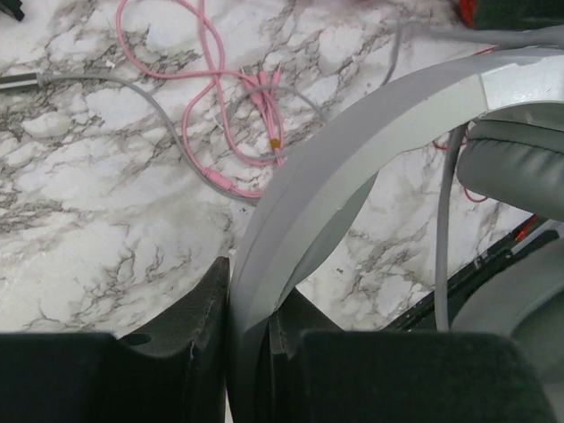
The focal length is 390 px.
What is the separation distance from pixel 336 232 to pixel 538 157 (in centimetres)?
6.4

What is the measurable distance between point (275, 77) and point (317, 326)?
391 millimetres

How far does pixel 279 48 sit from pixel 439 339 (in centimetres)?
45.3

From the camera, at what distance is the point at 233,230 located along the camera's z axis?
1.353 feet

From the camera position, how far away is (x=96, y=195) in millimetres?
364

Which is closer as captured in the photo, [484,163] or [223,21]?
[484,163]

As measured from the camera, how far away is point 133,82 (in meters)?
0.38

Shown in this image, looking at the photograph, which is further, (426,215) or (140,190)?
(426,215)

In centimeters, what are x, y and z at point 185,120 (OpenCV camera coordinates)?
(-10.0, -9.4, 39.5)

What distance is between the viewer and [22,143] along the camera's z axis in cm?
34.2

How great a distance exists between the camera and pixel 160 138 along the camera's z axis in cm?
38.8

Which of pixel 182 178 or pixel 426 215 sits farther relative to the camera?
pixel 426 215

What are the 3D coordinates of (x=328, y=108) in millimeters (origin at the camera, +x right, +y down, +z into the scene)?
(55, -122, 462)

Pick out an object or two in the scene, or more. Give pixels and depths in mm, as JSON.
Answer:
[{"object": "padded ear cup", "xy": [530, 169], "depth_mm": 116}, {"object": "grey headband", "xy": [334, 177], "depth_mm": 86}]

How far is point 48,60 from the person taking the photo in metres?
0.35

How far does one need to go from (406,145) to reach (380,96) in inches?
0.68

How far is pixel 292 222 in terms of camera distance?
88 mm

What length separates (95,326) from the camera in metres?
0.36
